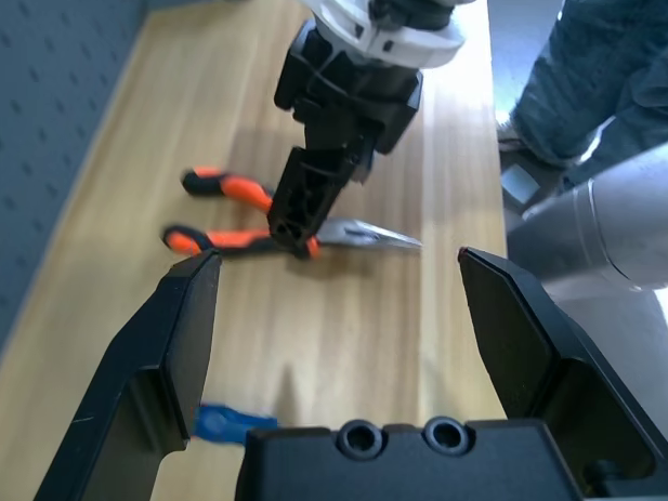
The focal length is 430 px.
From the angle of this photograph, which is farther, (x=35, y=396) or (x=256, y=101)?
(x=256, y=101)

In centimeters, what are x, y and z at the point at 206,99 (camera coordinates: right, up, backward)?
(-9.6, 11.4, -31.9)

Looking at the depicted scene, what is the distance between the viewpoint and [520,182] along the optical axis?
1195mm

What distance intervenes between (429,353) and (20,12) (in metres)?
0.292

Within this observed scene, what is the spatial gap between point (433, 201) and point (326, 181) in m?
0.096

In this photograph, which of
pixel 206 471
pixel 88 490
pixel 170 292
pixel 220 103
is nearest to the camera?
pixel 88 490

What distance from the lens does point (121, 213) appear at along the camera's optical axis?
27.8 cm

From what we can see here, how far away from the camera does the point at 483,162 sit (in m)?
0.299

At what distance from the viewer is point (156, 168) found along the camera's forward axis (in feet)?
0.960

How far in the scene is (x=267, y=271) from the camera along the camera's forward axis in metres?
0.263

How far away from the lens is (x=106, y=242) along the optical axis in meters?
0.269

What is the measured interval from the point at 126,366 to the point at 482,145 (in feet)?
0.938

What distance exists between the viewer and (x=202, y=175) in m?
0.281

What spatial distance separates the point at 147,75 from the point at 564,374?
13.64 inches

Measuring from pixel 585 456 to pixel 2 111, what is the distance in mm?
281

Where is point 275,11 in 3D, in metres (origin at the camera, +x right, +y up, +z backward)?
(-0.050, 0.204, -0.362)

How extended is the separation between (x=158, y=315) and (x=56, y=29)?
10.14 inches

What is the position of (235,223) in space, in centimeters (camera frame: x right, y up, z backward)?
(-6.4, 1.8, -27.6)

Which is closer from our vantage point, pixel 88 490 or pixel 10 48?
pixel 88 490

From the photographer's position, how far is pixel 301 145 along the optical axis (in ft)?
1.006

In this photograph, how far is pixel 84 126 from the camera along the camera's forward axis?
28.4 centimetres

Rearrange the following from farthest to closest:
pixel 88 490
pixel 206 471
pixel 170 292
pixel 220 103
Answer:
1. pixel 220 103
2. pixel 206 471
3. pixel 170 292
4. pixel 88 490

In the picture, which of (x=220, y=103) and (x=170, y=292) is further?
(x=220, y=103)
